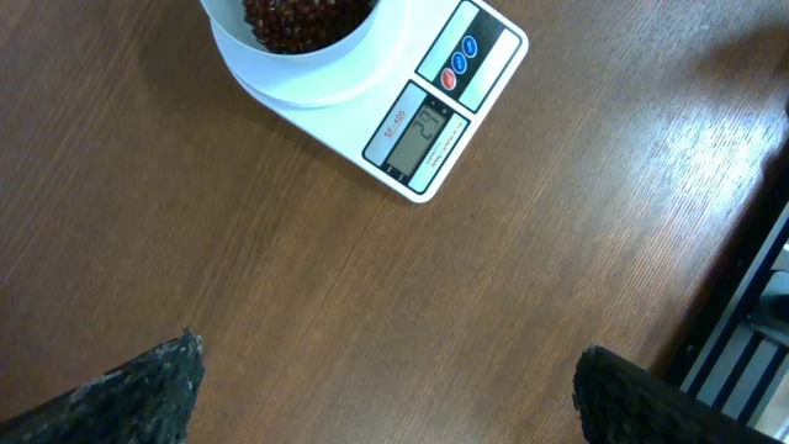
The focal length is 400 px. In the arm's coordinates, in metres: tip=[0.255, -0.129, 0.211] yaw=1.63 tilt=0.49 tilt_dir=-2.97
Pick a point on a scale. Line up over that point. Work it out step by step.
Scale: at (392, 102)
Where the gripper would land: (410, 273)
Offset right in the image: about -0.014 m
Offset up in the image: about 0.127 m
Image right, in the arm's axes = (cos(yaw), sin(yaw)) = (cos(1.63), sin(1.63)) = (-0.059, 0.998)
Image up, in the arm's axes = (-sin(yaw), cos(yaw)) = (-0.998, -0.059)
Move = offset right * image right + offset up * image up = -0.014 * (-0.059, 0.998) + 0.127 * (-0.998, -0.059) = (-0.126, -0.021) m
New position = tip + move = (0.255, -0.129) + (-0.126, -0.021) = (0.129, -0.150) m
Length of the move = sqrt((-0.126)^2 + (-0.021)^2) = 0.128 m
Lined up to begin with (within 0.02 m)? 0.128 >= 0.02, so no
